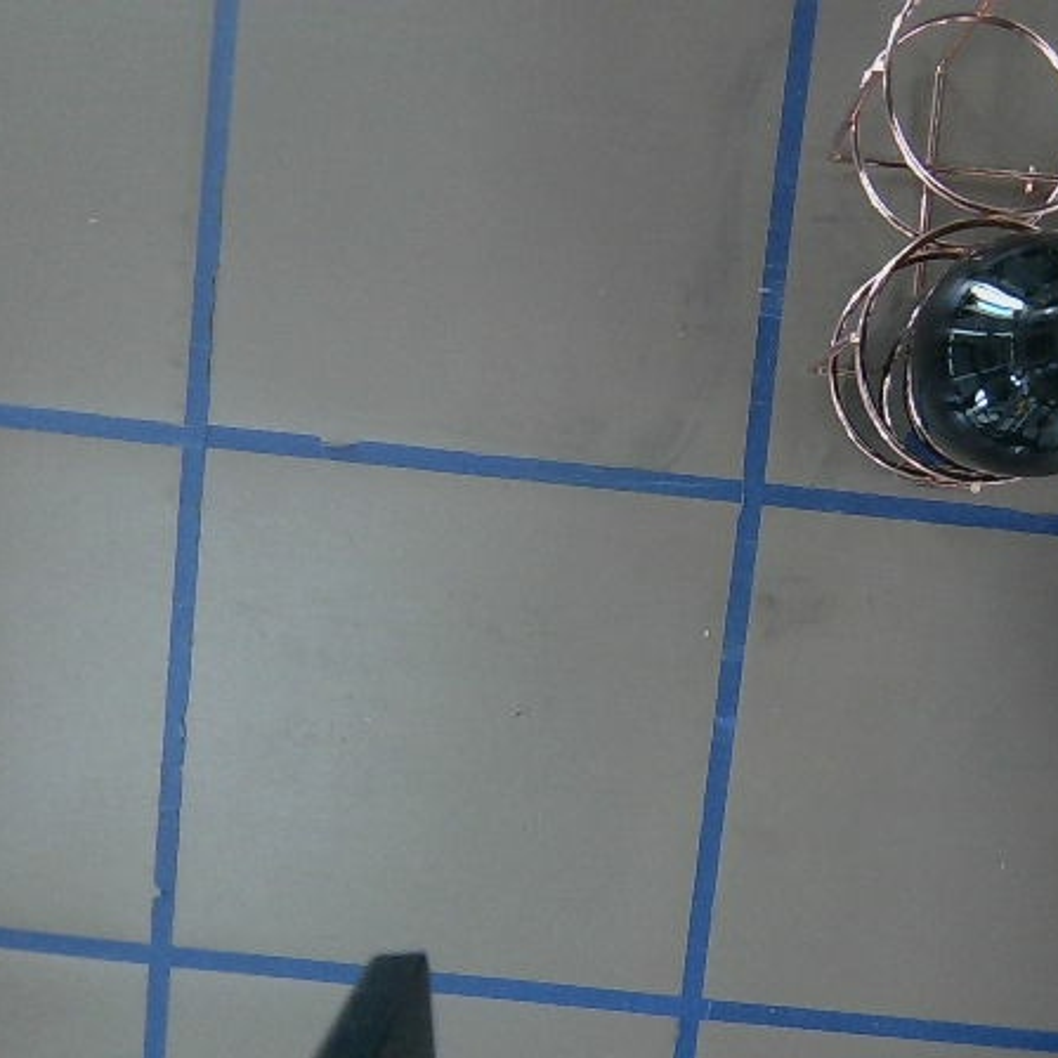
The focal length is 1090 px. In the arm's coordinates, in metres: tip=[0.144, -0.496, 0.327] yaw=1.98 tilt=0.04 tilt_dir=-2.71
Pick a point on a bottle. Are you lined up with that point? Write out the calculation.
Bottle: pixel (1045, 341)
Where the gripper would land: (706, 661)
Gap right in the image: about 0.084 m
Gap up in the image: about 0.110 m
Image right, in the arm's axes = (cos(yaw), sin(yaw)) = (cos(1.98), sin(1.98)) = (-0.398, 0.917)
Image up, in the arm's axes = (-sin(yaw), cos(yaw)) = (-0.917, -0.398)
Move = gap right * image right + gap up * image up = 0.084 * (-0.398, 0.917) + 0.110 * (-0.917, -0.398) = (-0.134, 0.033) m
New position = tip + move = (0.144, -0.496) + (-0.134, 0.033) = (0.010, -0.463) m
Length of the move = sqrt((-0.134)^2 + 0.033^2) = 0.138 m
Lined up (within 0.02 m)? 0.138 >= 0.02, so no
